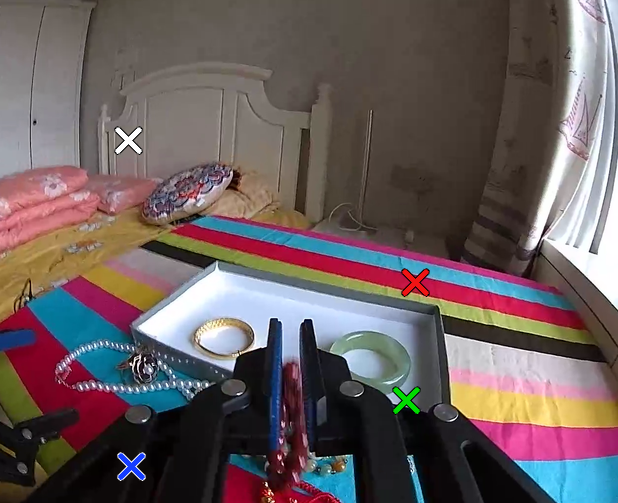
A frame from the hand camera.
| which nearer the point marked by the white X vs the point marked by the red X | The point marked by the red X. |
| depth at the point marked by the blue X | 46 mm. |
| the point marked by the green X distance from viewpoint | 241 mm. |
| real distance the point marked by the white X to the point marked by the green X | 1920 mm. |
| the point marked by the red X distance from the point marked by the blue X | 468 mm. |
